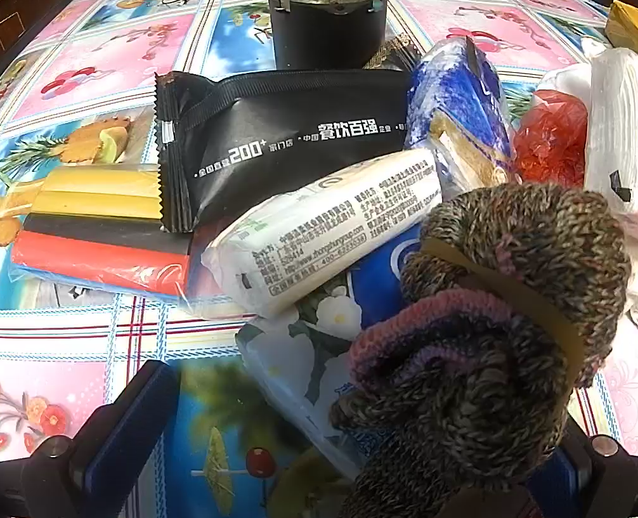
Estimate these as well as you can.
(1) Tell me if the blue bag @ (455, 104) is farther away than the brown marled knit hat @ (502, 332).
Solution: Yep
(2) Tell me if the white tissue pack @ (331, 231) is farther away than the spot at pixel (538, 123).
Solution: Nope
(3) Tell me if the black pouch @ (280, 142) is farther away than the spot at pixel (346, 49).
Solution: Nope
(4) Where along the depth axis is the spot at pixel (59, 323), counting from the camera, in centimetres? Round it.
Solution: Approximately 12 centimetres
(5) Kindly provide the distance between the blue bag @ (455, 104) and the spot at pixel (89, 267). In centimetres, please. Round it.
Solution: Approximately 13 centimetres
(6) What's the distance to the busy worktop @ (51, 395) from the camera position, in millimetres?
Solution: Approximately 106 millimetres
